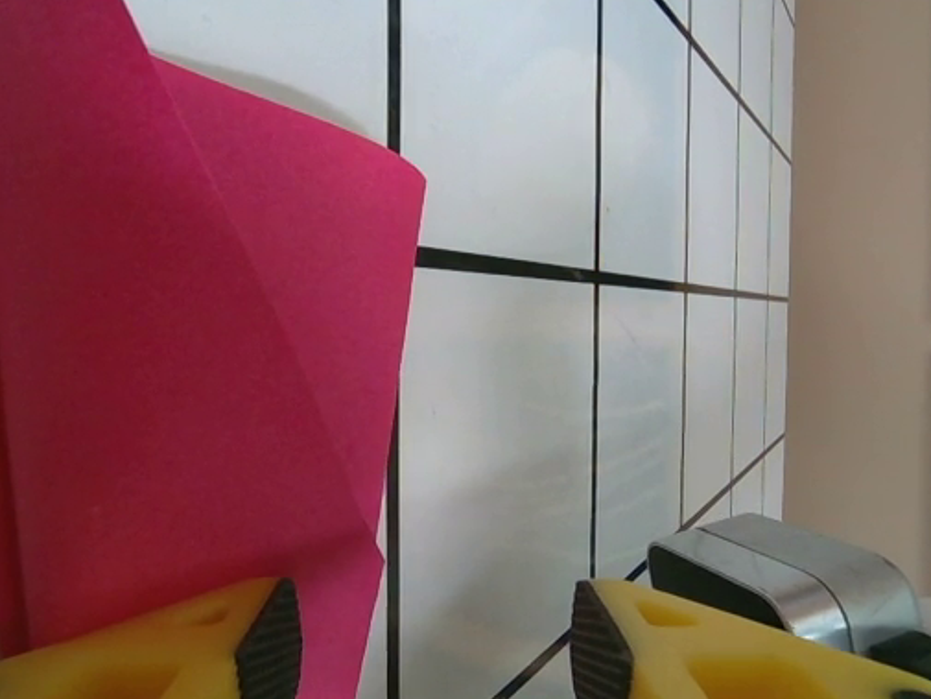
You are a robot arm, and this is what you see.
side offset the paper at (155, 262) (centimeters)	left 3.3
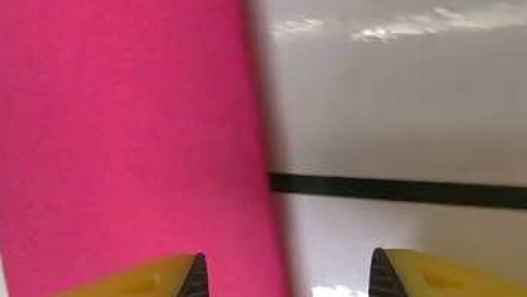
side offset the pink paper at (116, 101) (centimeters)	left 3.7
